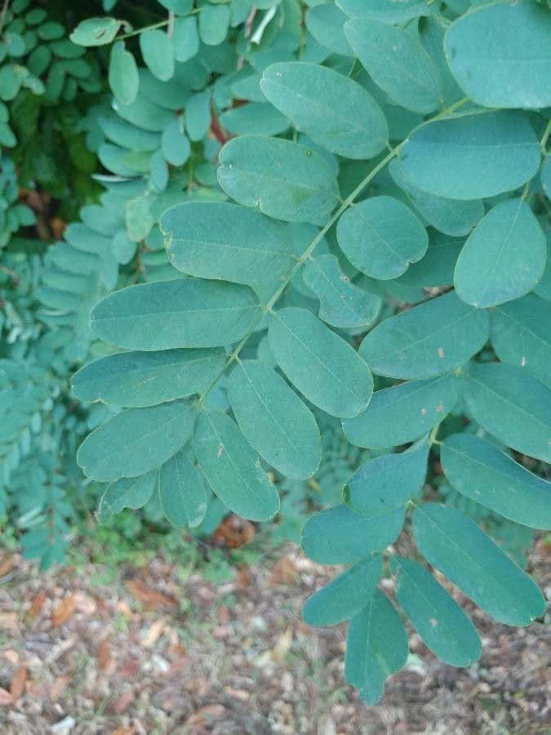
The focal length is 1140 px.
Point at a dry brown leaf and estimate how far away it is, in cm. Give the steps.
Pixel: (149, 594)
Endpoints: (124, 583), (176, 607)
Size in the image = sqrt((176 - 124)^2 + (607 - 583)^2) = 57 px
True size ≈ 6.5 cm
Distance from the camera = focal length * true size / size in the image = 1140 * 6.5 / 57 = 130.0 cm
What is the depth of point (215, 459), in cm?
68.8
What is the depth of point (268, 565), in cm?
134.1
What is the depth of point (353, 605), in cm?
71.8
